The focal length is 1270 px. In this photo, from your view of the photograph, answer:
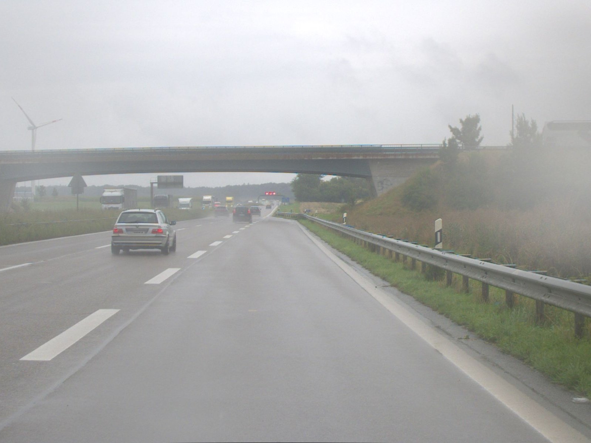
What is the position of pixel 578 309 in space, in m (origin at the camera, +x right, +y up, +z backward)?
(2.82, -0.87, -12.68)

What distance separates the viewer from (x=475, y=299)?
65.7 ft

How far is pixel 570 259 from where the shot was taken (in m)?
26.9

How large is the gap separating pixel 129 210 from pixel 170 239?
1.47 meters

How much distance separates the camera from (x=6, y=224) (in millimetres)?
47696

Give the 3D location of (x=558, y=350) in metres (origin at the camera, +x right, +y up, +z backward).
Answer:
(2.65, -1.29, -12.83)

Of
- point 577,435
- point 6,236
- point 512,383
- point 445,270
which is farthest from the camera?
point 6,236

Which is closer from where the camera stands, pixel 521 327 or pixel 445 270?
pixel 521 327

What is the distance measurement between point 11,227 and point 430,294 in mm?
29712

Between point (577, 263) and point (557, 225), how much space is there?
4.43 metres

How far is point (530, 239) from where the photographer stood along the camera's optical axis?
109 feet

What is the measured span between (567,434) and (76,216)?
59246 mm

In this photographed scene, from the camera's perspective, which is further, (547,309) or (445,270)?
(445,270)

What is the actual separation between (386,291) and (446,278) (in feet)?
8.72

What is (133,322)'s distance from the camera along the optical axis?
659 inches

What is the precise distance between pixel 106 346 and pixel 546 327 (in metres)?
5.51

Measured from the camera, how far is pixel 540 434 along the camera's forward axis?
8.57 meters

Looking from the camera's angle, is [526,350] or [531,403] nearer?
[531,403]

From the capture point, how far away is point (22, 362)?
12195mm

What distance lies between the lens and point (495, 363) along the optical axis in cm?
1276

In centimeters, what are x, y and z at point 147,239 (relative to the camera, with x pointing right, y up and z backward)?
(-429, -51, -3678)

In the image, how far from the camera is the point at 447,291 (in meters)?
21.9

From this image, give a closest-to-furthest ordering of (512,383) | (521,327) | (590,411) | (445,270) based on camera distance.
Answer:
(590,411) < (512,383) < (521,327) < (445,270)
